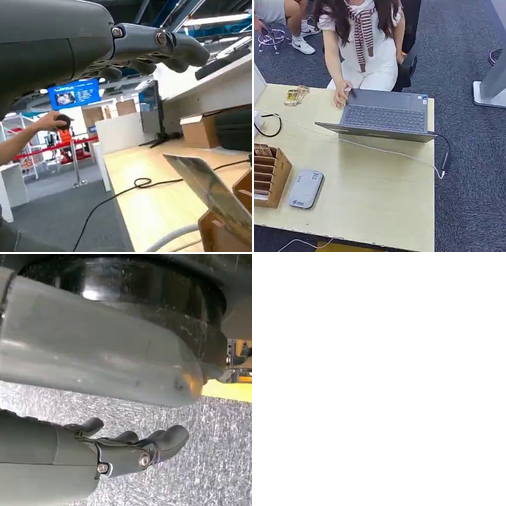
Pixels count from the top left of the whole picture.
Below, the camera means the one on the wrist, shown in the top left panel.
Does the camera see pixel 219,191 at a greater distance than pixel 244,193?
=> No.
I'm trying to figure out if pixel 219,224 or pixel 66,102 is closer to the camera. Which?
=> Pixel 219,224.
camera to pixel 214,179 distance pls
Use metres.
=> 0.089m.
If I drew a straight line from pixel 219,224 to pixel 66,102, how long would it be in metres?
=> 5.196m.
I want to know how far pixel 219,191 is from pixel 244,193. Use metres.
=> 0.060m.
